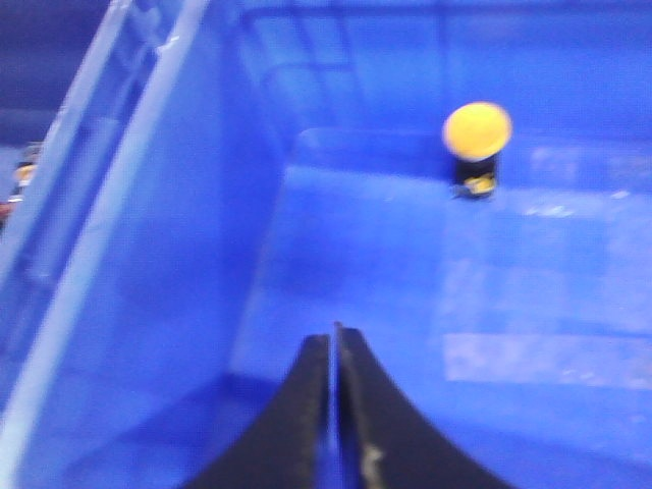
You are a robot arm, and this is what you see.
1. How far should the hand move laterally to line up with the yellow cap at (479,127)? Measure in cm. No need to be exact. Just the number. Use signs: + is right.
+9
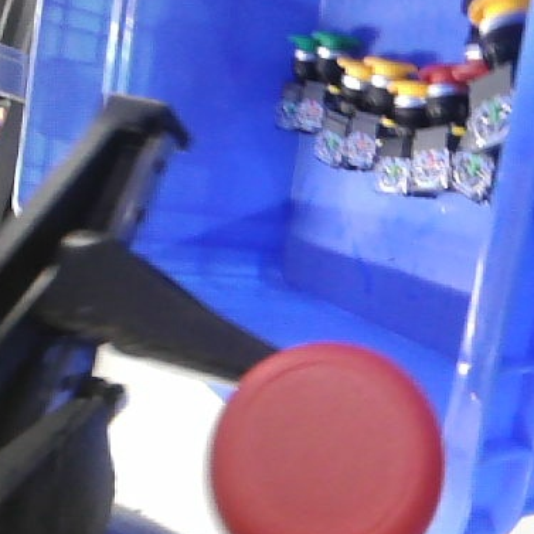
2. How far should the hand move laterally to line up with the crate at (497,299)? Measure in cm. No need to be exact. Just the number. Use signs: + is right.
+4
